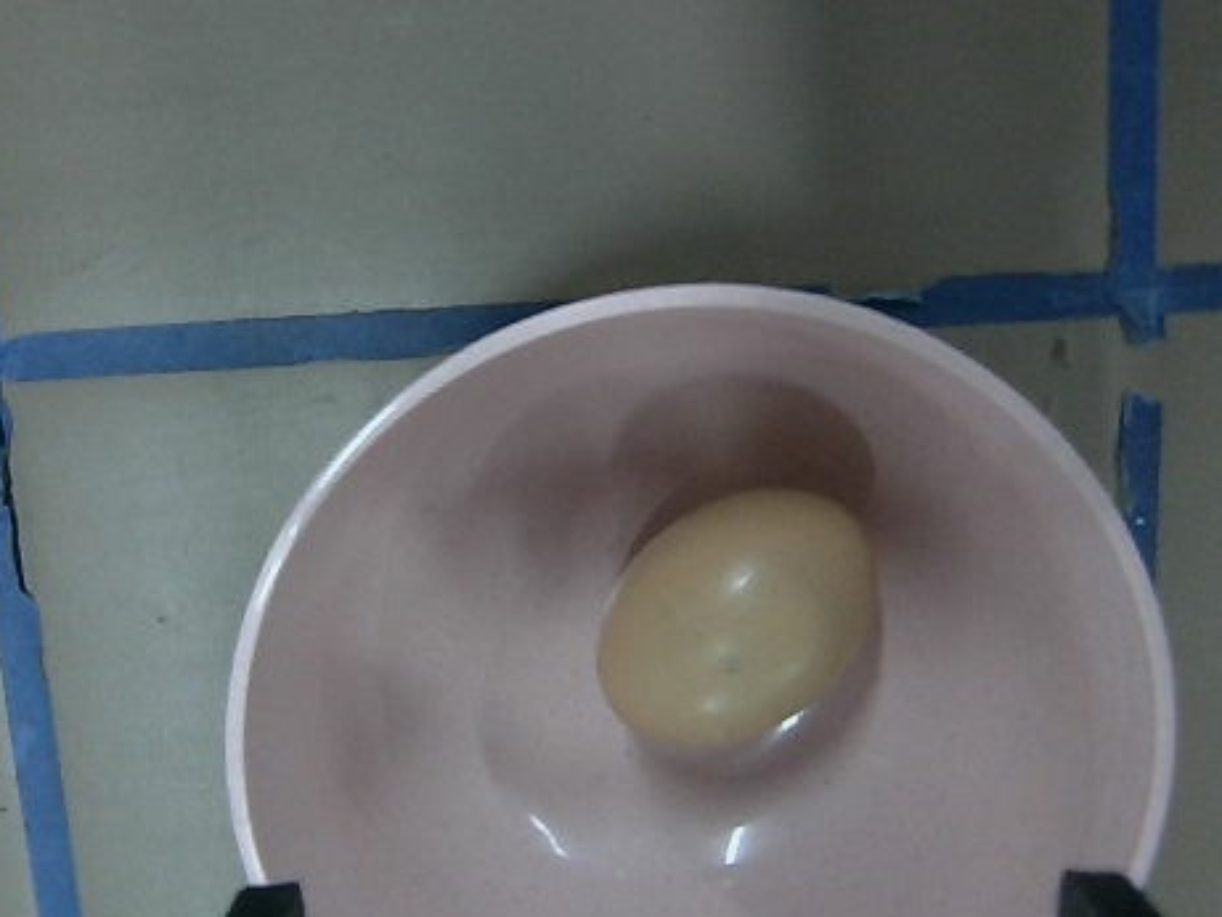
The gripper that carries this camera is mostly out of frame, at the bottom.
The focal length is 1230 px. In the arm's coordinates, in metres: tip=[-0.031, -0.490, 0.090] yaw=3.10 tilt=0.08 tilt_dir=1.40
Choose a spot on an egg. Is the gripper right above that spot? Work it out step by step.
Egg: pixel (738, 618)
Where the gripper would land: (649, 723)
Gap right in the picture ≈ 0.015 m
Gap up in the picture ≈ 0.020 m
Picture right, in the arm's axes = (cos(yaw), sin(yaw)) = (cos(3.10), sin(3.10)) = (-0.999, 0.042)
Picture up, in the arm's axes = (-sin(yaw), cos(yaw)) = (-0.042, -0.999)
Move = gap right × picture right + gap up × picture up = 0.015 × (-0.999, 0.042) + 0.020 × (-0.042, -0.999) = (-0.016, -0.019) m
Target = tip + move = (-0.031, -0.490) + (-0.016, -0.019) = (-0.047, -0.509) m
Distance to move = √((-0.016)² + (-0.019)²) = 0.025 m
Lined up (within 0.02 m)? 0.025 ≥ 0.02, so no
